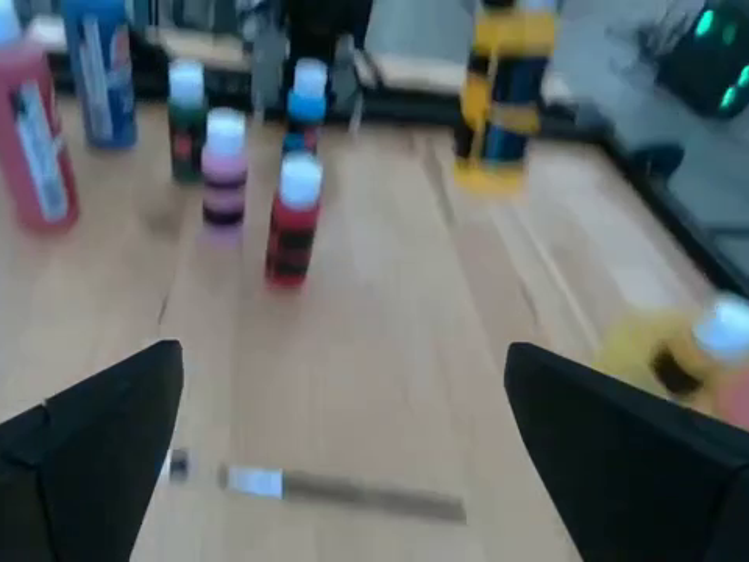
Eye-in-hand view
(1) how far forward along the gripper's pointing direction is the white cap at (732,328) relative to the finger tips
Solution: 15.4 centimeters.
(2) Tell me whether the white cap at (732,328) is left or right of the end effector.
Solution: Right.
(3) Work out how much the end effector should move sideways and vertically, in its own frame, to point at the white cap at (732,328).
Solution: 22.7 centimeters to the right, 6.8 centimeters down.
